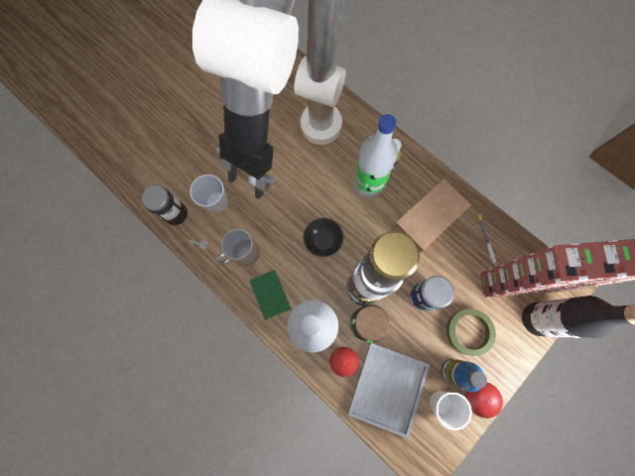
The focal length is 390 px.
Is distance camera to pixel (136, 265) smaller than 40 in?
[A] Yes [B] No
[B]

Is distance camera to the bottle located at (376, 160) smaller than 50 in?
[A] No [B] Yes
[B]

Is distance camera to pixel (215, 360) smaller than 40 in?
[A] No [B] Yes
[A]

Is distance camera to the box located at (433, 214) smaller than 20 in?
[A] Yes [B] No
[B]

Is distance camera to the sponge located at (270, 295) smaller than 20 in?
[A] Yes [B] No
[B]

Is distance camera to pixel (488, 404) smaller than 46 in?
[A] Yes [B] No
[A]

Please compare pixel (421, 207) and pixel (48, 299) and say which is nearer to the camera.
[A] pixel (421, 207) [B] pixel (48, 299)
[A]

